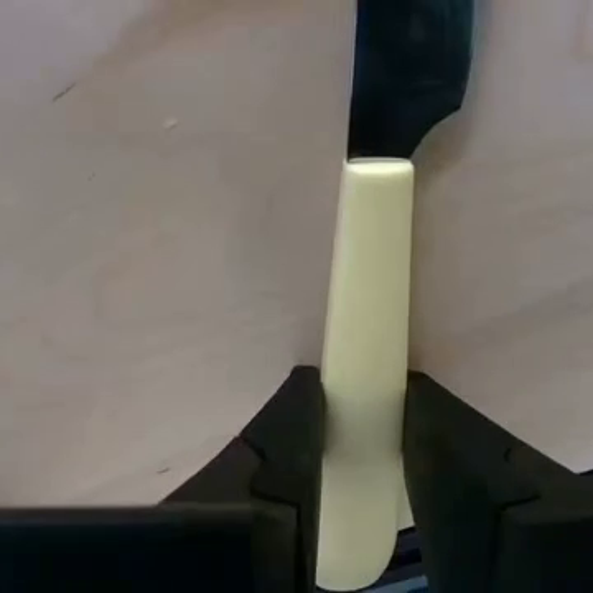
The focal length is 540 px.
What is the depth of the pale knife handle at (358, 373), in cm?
9.0
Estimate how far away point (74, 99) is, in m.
0.076
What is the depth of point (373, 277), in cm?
8.5
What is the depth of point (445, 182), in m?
0.083
